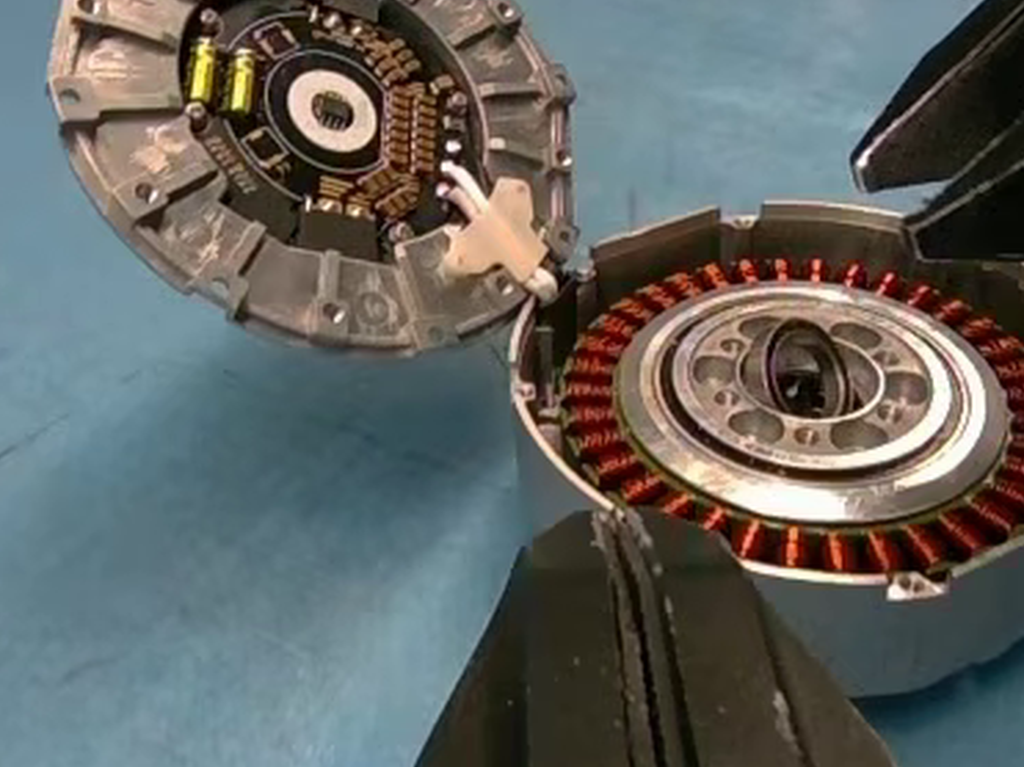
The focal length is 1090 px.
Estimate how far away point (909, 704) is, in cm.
16.1
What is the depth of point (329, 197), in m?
0.178
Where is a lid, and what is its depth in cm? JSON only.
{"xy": [310, 114], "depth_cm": 18.1}
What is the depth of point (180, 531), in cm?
19.1
